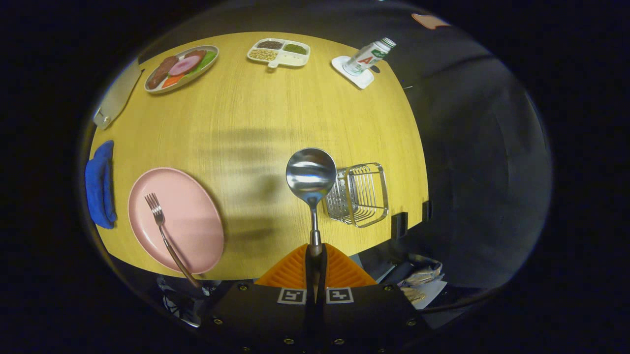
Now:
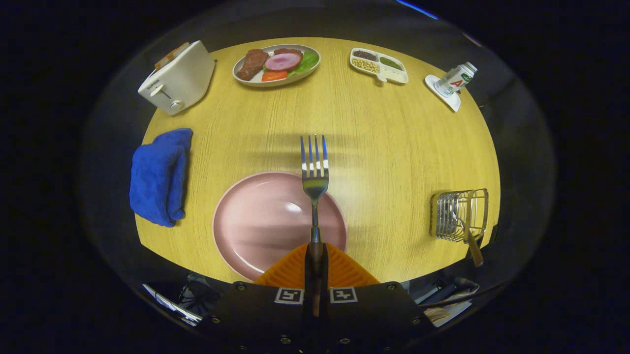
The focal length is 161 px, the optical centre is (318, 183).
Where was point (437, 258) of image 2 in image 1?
[349, 240]
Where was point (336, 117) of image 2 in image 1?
[215, 109]
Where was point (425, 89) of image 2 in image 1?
[329, 70]
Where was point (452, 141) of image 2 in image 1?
[351, 118]
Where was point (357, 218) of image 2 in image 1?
[234, 203]
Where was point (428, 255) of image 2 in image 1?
[331, 236]
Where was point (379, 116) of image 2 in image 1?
[259, 102]
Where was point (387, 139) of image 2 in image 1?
[263, 123]
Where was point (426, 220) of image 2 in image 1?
hidden
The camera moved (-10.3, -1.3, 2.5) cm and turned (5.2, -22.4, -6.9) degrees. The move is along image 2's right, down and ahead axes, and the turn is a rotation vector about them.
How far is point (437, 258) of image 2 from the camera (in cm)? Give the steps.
Same point in image 1: (349, 240)
Lens distortion: too large to triangulate
Depth ≈ 24.1 cm
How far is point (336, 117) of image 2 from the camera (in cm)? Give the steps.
Same point in image 1: (215, 109)
Lens distortion: too large to triangulate
Depth ≈ 26.9 cm
